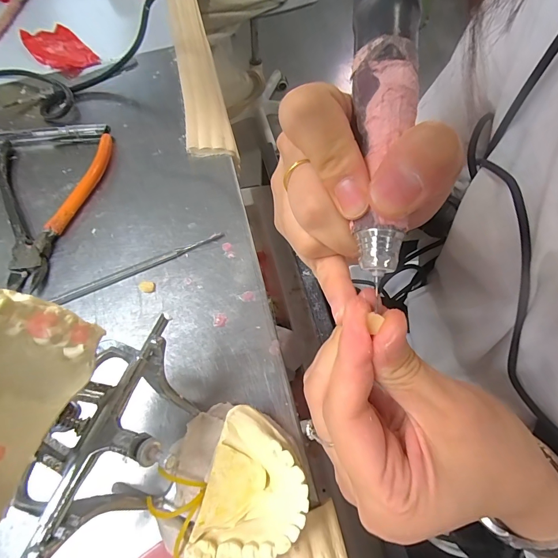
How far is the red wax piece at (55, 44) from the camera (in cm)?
35.6
